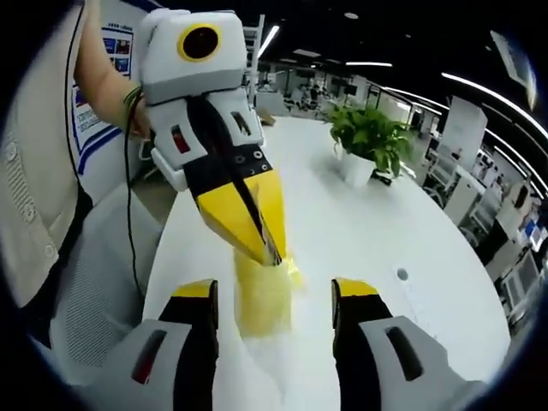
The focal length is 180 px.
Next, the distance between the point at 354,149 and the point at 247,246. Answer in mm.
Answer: 639 mm
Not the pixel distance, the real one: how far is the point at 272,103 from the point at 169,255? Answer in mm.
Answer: 3105 mm
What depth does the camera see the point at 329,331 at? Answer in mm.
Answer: 259 mm
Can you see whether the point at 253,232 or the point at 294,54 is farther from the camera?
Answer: The point at 294,54
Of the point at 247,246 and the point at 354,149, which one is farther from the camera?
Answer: The point at 354,149
